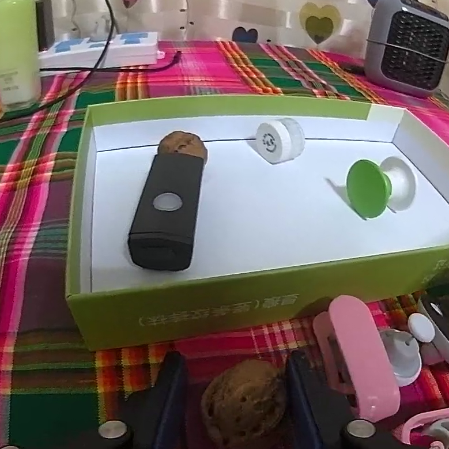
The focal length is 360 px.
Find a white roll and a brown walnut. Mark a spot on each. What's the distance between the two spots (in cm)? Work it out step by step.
White roll: pixel (278, 142), depth ≈ 20.2 cm
Brown walnut: pixel (244, 415), depth ≈ 9.8 cm
Gap across the image ≈ 12.1 cm
Depth gap = 20.2 − 9.8 = 10.4 cm
Straight-line distance = √(gap across the image² + depth gap²) = √(12.1² + 10.4²) = 16.0 cm
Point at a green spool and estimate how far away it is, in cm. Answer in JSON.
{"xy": [377, 187], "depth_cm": 17.7}
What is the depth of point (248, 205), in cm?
18.8
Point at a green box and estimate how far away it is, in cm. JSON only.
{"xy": [177, 313], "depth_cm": 11.8}
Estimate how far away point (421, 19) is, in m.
0.307
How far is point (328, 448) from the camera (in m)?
0.072
